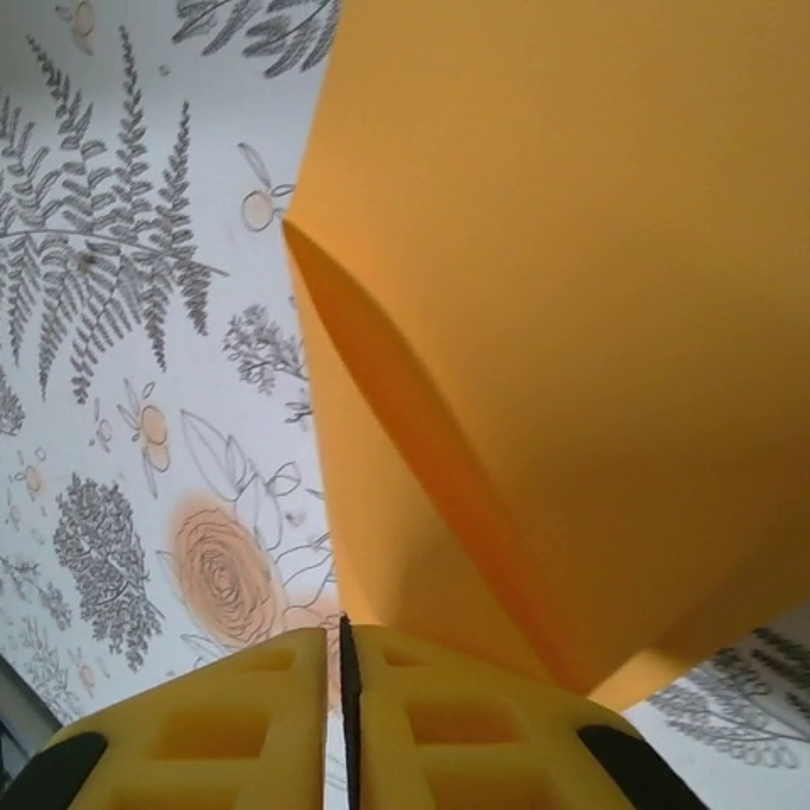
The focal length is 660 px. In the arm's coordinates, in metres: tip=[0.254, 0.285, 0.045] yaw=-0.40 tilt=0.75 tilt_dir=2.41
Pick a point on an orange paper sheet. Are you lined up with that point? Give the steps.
Orange paper sheet: pixel (574, 228)
Where the gripper would land if lowered straight down: (441, 584)
Error right in the image ~ 0.020 m
Error up in the image ~ 0.058 m
Image right, in the arm's axes = (cos(yaw), sin(yaw)) = (cos(-0.40), sin(-0.40)) = (0.921, -0.389)
Image up, in the arm's axes = (-sin(yaw), cos(yaw)) = (0.389, 0.921)
Move = error right * image right + error up * image up = 0.020 * (0.921, -0.389) + 0.058 * (0.389, 0.921) = (0.041, 0.046) m
Target = tip + move = (0.254, 0.285) + (0.041, 0.046) = (0.295, 0.331) m
Length of the move = sqrt(0.041**2 + 0.046**2) = 0.062 m
Lined up (within 0.02 m)? 0.062 >= 0.02, so no
